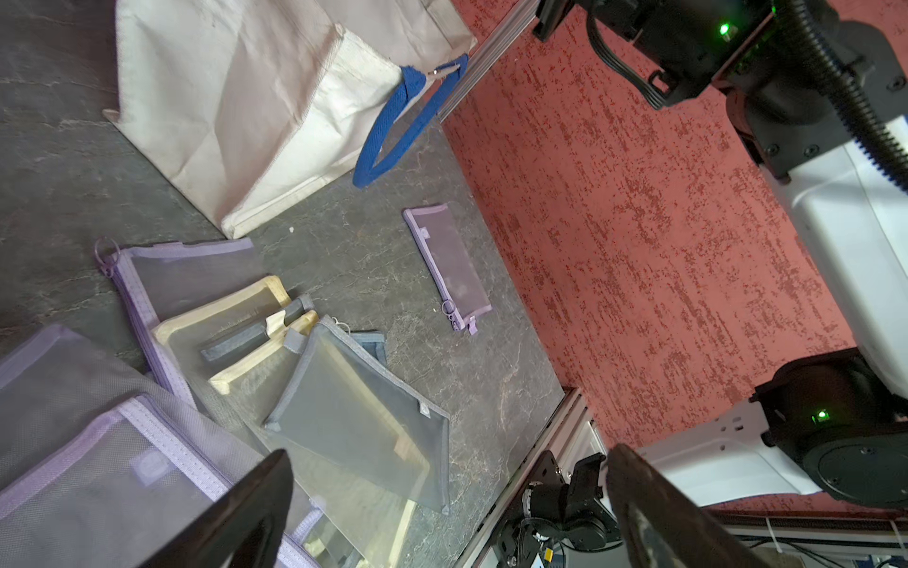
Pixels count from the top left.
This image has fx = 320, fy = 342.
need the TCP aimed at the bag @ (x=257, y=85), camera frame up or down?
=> Up
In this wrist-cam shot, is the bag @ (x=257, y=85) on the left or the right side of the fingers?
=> Left
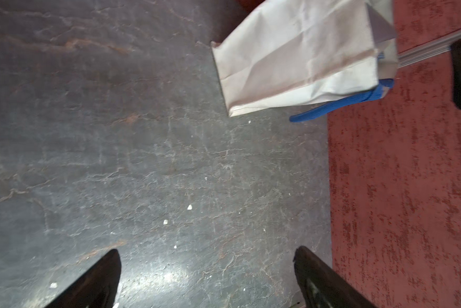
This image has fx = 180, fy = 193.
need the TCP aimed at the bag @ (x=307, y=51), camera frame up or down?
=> Up
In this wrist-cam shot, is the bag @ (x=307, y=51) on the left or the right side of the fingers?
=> Right
